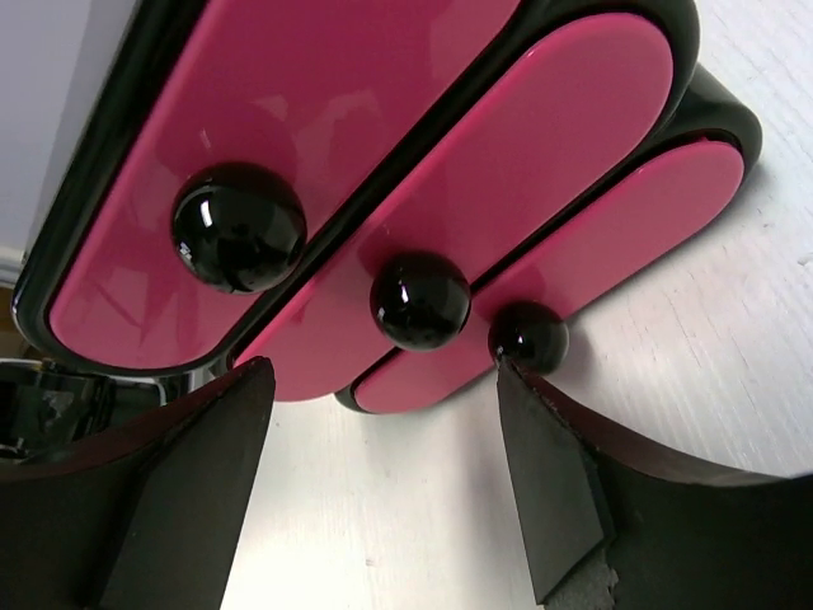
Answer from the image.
### In a copy of this image mirrored left-to-right, is the dark knob at pixel (526, 336) to the left or right of the round black knob at pixel (238, 223)?
left

### For someone opposite the camera, to bring the round black knob at pixel (238, 223) closer to the dark knob at pixel (526, 336), should I say move it to your right or left?
left

### Towing the round black knob at pixel (238, 223) and the dark knob at pixel (526, 336) away from the lens together, is the round black knob at pixel (238, 223) the trailing one?
yes

